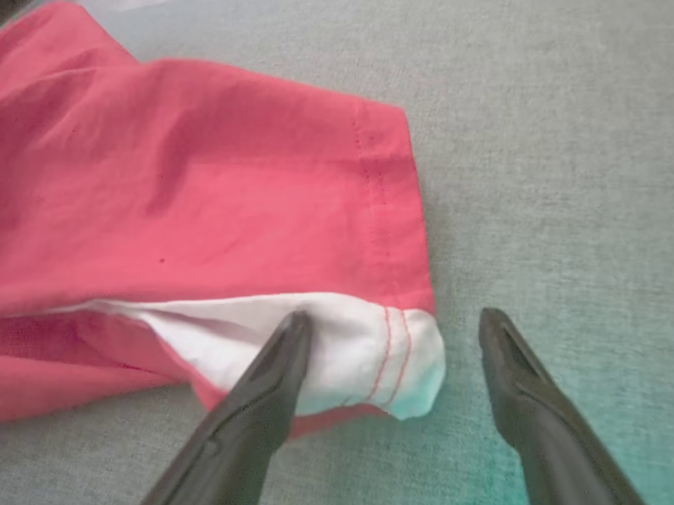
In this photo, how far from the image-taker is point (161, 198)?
0.567 feet

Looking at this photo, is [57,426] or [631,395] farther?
[57,426]

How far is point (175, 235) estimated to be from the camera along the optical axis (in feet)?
0.525

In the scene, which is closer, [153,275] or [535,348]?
[535,348]

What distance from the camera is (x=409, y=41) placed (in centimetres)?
22.9

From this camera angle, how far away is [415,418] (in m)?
0.119

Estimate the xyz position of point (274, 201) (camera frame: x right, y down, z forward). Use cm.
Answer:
(-2.1, -1.7, 14.9)

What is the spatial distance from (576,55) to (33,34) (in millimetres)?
314

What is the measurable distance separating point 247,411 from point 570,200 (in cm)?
12.6

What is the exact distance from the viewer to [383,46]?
0.233 meters

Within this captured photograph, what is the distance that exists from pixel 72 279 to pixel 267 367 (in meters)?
0.103

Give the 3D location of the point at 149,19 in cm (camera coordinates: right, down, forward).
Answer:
(-15.3, -19.2, 37.7)

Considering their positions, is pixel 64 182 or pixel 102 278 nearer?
pixel 102 278

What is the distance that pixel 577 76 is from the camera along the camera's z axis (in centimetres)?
17.6

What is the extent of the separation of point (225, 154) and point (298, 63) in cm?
10.9

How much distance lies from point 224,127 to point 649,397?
165 millimetres

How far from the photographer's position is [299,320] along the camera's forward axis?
0.342 feet

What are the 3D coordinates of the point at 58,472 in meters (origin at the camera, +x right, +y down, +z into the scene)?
(-0.100, 0.079, 0.152)

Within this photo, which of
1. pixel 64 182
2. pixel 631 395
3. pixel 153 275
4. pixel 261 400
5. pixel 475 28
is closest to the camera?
pixel 261 400

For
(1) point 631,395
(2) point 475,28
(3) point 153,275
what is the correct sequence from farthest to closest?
1. (2) point 475,28
2. (3) point 153,275
3. (1) point 631,395

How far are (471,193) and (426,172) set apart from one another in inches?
0.85

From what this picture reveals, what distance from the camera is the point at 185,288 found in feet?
0.436

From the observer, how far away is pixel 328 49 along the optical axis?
0.247m
